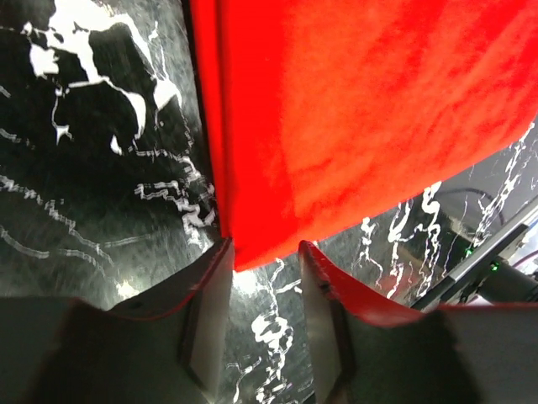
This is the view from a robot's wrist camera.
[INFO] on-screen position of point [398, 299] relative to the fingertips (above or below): Below
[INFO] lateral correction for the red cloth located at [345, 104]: Right
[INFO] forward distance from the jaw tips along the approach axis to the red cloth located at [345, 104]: 1.9 in
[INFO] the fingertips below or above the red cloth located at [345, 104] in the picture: Below
